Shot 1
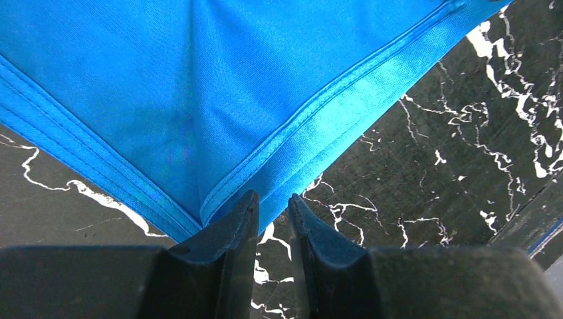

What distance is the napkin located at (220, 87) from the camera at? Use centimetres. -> 14.0 cm.
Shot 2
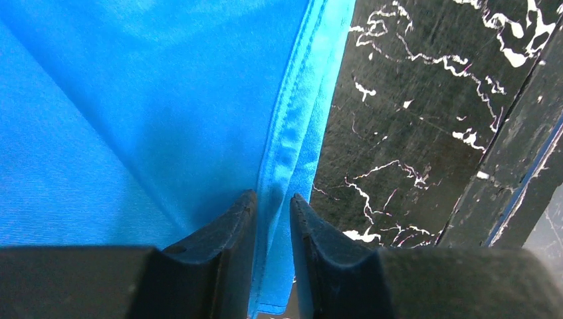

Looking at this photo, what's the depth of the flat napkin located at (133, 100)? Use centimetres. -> 12.7 cm.
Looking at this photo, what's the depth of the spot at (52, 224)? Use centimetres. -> 13.1 cm.
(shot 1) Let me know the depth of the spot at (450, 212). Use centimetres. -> 24.7 cm.
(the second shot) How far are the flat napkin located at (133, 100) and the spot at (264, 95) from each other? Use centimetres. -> 6.1 cm.
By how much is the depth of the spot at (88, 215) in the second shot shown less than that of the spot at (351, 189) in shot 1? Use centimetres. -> 6.7 cm.
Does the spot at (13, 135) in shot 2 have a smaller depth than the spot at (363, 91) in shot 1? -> Yep.
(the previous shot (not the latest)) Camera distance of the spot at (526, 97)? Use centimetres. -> 22.6 cm.
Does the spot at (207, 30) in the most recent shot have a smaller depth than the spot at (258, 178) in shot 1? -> Yep.
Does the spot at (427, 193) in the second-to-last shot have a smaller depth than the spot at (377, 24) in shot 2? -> Nope.
